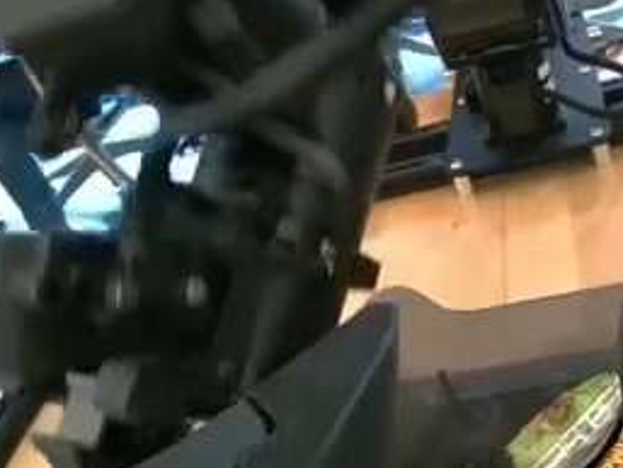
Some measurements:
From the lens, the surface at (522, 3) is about 509 millimetres away.
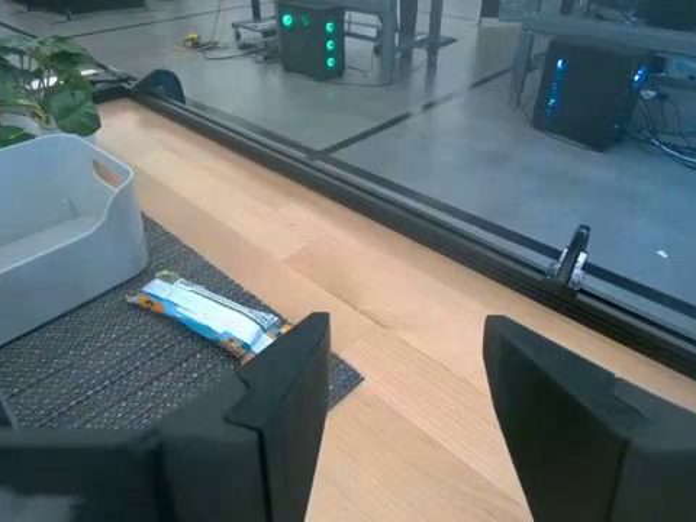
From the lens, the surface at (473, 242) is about 395 millimetres away.
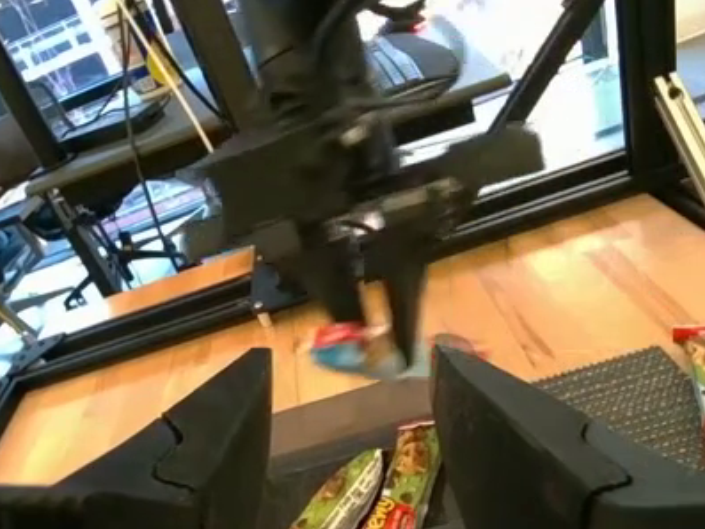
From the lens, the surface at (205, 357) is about 598 millimetres away.
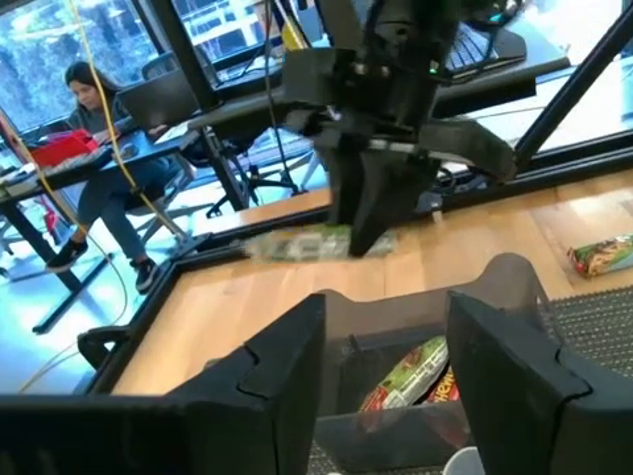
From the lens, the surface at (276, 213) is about 741 millimetres away.
